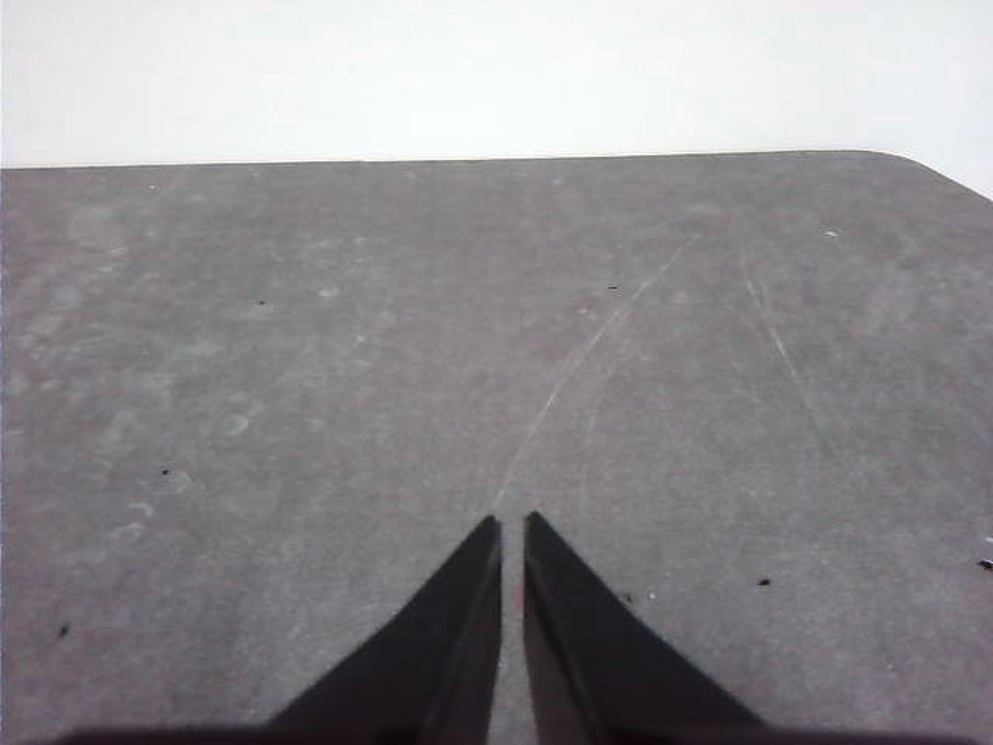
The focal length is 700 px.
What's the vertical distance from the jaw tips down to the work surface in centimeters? about 11.9 cm
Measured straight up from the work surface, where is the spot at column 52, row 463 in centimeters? about 0.0 cm
